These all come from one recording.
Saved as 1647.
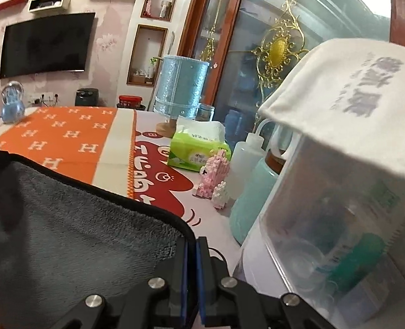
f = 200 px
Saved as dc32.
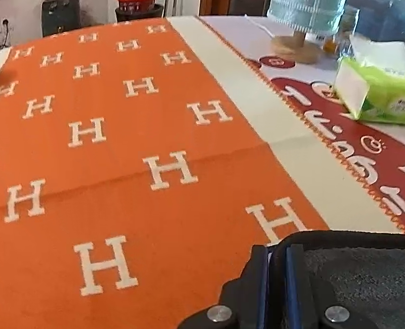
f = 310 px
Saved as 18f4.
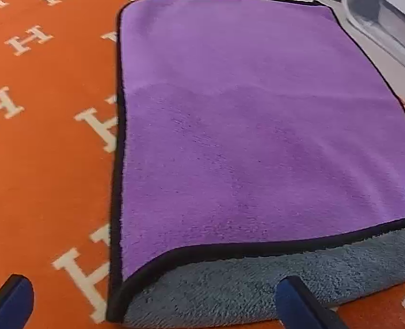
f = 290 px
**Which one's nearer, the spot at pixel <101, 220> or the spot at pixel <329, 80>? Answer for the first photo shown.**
Depth-wise, of the spot at pixel <101, 220> and the spot at pixel <329, 80>, the nearer is the spot at pixel <329, 80>.

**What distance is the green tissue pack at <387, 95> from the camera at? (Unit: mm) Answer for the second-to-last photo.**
Relative to the camera, the green tissue pack at <387, 95> sits at a depth of 349 millimeters.

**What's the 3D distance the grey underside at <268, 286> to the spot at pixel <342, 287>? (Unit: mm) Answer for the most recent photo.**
In the real scene, the grey underside at <268, 286> and the spot at pixel <342, 287> are separated by 51 millimeters, point to point.

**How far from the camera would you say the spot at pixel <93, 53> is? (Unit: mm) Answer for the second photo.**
The camera is separated from the spot at pixel <93, 53> by 513 millimeters.

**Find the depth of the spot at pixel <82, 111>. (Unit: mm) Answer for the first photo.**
The distance between the camera and the spot at pixel <82, 111> comes out to 701 millimeters.

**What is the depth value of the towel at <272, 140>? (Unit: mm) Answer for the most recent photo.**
By my estimate, the towel at <272, 140> is 205 millimeters from the camera.

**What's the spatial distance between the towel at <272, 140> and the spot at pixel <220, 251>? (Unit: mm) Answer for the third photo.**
The vector from the towel at <272, 140> to the spot at pixel <220, 251> has a length of 96 millimeters.

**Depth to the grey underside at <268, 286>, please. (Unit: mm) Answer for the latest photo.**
In camera coordinates, the grey underside at <268, 286> has a depth of 144 millimeters.

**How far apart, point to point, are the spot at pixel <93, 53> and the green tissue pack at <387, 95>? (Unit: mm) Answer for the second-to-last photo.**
In the real scene, the spot at pixel <93, 53> and the green tissue pack at <387, 95> are separated by 493 millimeters, point to point.

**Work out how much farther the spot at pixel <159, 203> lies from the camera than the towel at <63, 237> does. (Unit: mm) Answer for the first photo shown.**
Depth-wise, the spot at pixel <159, 203> exceeds the towel at <63, 237> by 169 millimeters.

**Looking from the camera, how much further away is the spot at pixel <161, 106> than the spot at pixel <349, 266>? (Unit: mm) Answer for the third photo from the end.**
The spot at pixel <161, 106> is more remote from the camera than the spot at pixel <349, 266> by 458 millimeters.

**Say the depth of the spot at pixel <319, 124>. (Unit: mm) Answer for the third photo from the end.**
The distance between the lens and the spot at pixel <319, 124> is 87 millimeters.

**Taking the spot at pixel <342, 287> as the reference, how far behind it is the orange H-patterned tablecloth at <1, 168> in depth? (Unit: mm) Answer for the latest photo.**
Compared with the spot at pixel <342, 287>, the orange H-patterned tablecloth at <1, 168> is farther from the lens by 25 millimeters.

